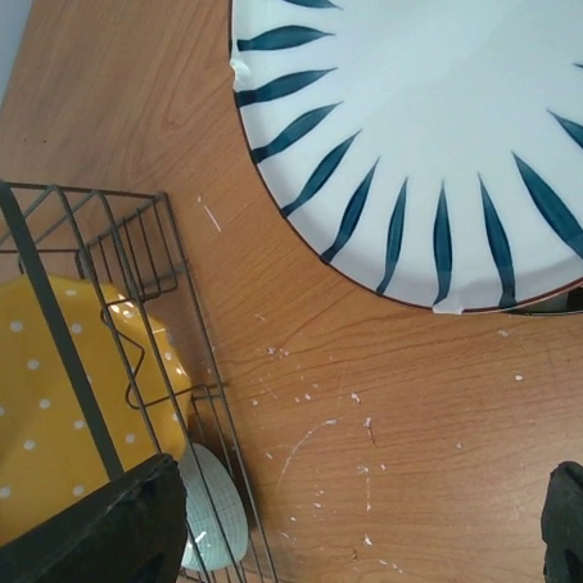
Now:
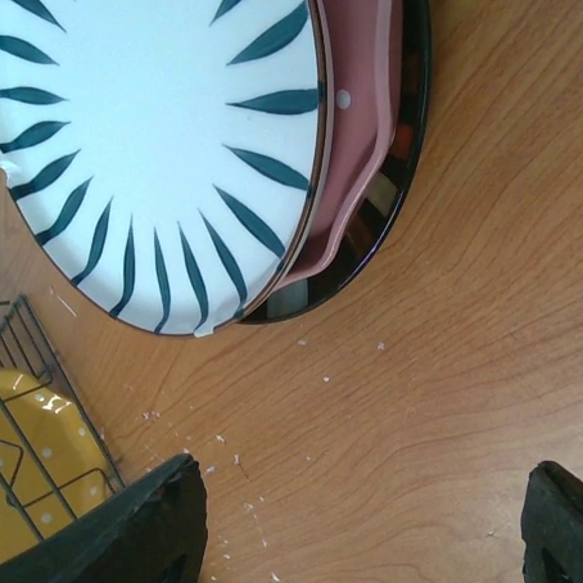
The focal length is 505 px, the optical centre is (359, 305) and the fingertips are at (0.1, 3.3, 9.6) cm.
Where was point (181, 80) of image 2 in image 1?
[519, 20]
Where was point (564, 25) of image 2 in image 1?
out of view
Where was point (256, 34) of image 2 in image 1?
out of view
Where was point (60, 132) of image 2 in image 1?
[315, 43]
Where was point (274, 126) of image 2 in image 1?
out of view
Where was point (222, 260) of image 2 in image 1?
[490, 237]
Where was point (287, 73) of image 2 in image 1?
out of view
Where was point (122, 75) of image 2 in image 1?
out of view
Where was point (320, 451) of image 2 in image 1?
[477, 444]
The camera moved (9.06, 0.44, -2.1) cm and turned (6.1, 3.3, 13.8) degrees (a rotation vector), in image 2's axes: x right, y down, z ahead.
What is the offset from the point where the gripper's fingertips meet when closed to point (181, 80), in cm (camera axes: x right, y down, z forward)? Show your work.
In image 1: (519, 20)
Lens distortion: small
Without the rotation = (519, 20) rotated by (-6.1, -3.3, -13.8) degrees = (419, 66)
Shift in x = 419 - 181 = 238 px
Pixels from centre = 419 - 359 = 60 px
Depth = (focal length * move right - pixels from centre * move ahead) / shift = (505 * 9.06 - 60 * (-2.1)) / 238 = (4575.3 - (-126)) / 238 = 4701.3 / 238 = 19.8 cm
Right of the camera ~ -7.0 cm
Down from the camera ~ -9.0 cm
From the fingertips = (right, down, depth) - fingertips = (-7.0, -9.0, 19.8) - (0.1, 3.3, 9.6) = (-7.1, -12.3, 10.2) cm
Is that point where the fingertips would close? no
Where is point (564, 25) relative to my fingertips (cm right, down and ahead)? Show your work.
In image 1: out of view, so can't triangulate
Depth ~ 16.1 cm
Right of the camera ~ 6.6 cm
Down from the camera ~ -9.1 cm
From the fingertips = (right, down, depth) - fingertips = (6.6, -9.1, 16.1) - (0.1, 3.3, 9.6) = (6.5, -12.4, 6.5) cm
Is that point where the fingertips would close? no
